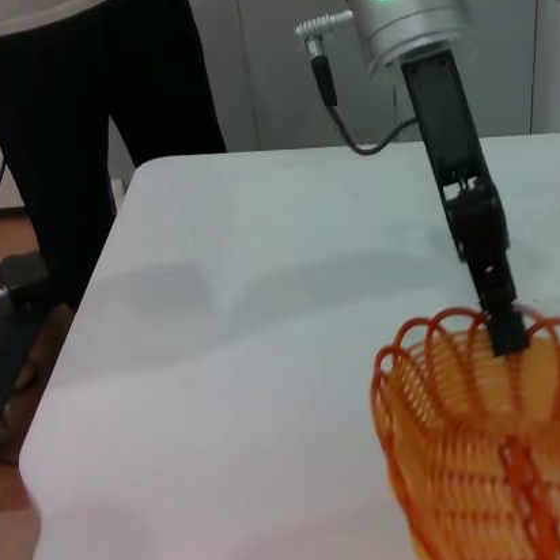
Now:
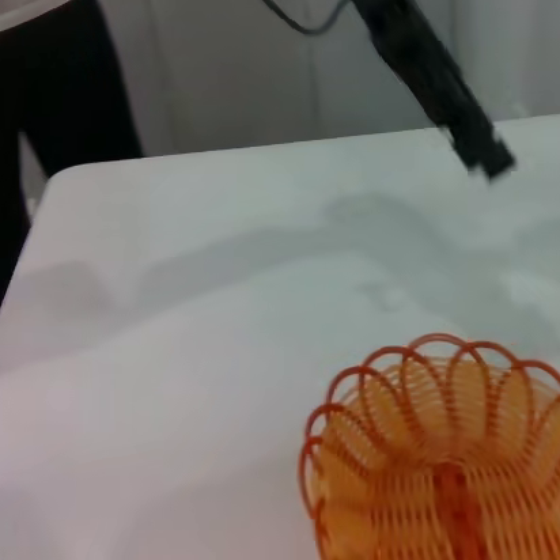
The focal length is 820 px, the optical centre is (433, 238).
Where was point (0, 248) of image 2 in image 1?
[79, 228]
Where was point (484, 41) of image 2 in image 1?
out of view
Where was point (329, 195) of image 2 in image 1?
[403, 200]
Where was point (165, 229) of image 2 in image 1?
[239, 226]
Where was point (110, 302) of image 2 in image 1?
[184, 299]
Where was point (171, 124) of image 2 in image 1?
[248, 113]
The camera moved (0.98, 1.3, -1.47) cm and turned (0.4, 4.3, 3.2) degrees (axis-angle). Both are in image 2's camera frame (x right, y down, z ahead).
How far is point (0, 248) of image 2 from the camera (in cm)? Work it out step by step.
Match in image 1: (79, 228)
Lens distortion: too large to triangulate
Depth ≈ 130.2 cm
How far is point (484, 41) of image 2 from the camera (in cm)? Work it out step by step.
Match in image 1: out of view, so can't triangulate
Depth ≈ 157.3 cm
